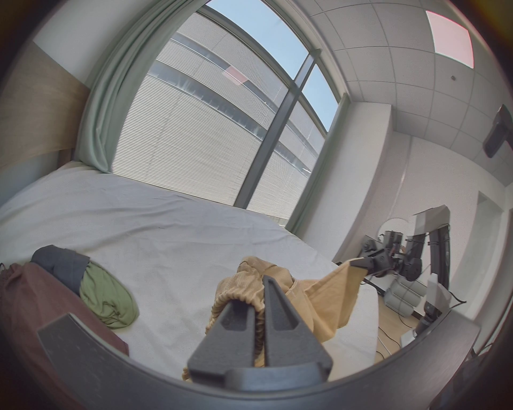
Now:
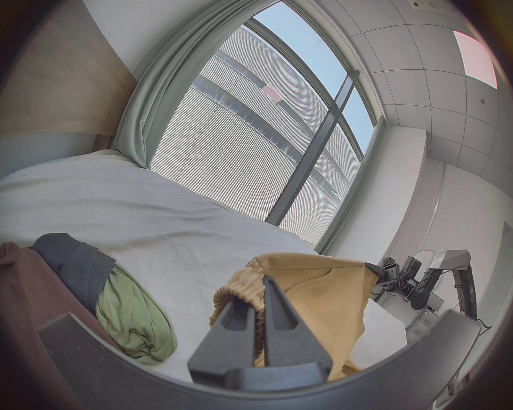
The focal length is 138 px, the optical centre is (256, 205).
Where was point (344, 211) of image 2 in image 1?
[311, 187]
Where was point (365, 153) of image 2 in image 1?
[329, 129]
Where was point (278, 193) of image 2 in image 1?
[242, 176]
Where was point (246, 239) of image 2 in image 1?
[207, 224]
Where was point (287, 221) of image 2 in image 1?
[256, 198]
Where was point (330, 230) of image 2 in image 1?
[299, 206]
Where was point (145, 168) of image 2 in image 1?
[107, 173]
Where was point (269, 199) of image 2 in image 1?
[234, 183]
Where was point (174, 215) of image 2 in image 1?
[136, 213]
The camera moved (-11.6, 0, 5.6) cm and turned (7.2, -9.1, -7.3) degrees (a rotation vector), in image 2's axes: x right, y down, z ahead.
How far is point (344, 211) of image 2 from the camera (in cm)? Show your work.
Same point in image 1: (311, 187)
Lens distortion: too large to triangulate
Depth ≈ 180.6 cm
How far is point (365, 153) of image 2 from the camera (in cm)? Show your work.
Same point in image 1: (329, 129)
Lens distortion: too large to triangulate
Depth ≈ 182.7 cm
